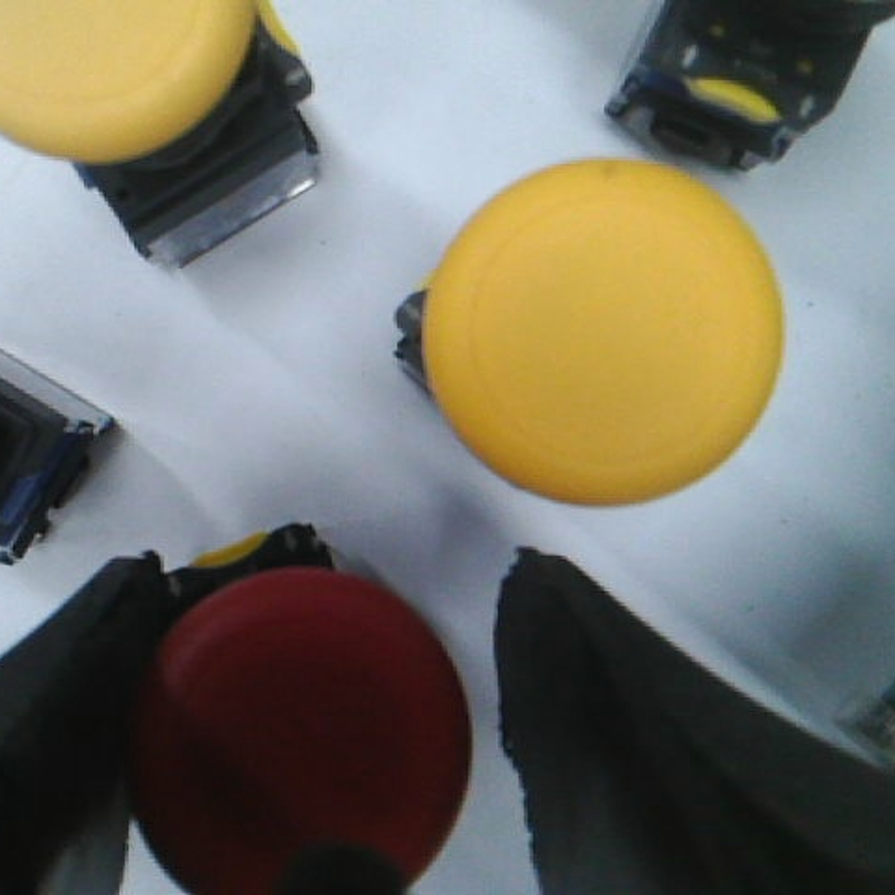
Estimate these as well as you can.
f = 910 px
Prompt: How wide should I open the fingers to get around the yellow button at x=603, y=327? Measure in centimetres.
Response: Around 3.8 centimetres.

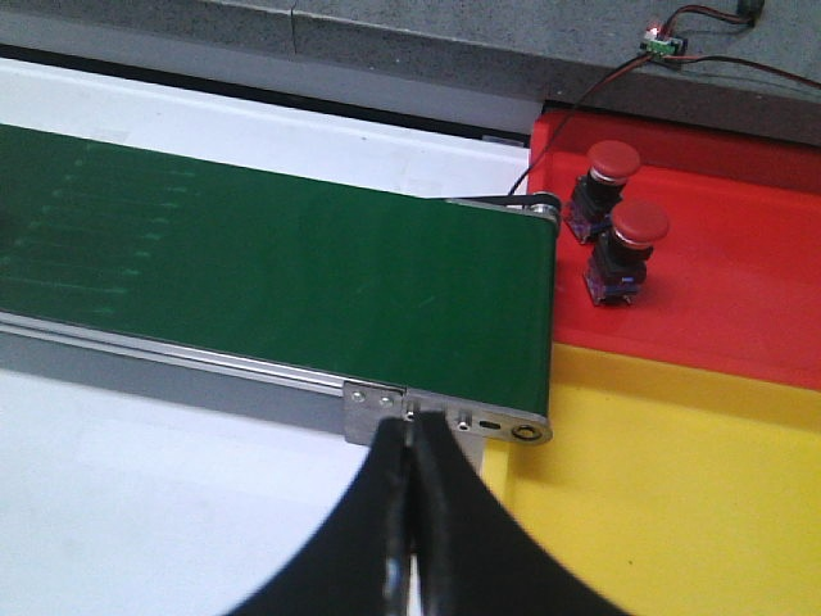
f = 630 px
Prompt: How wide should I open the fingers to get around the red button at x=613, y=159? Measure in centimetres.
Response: Around 3.4 centimetres.

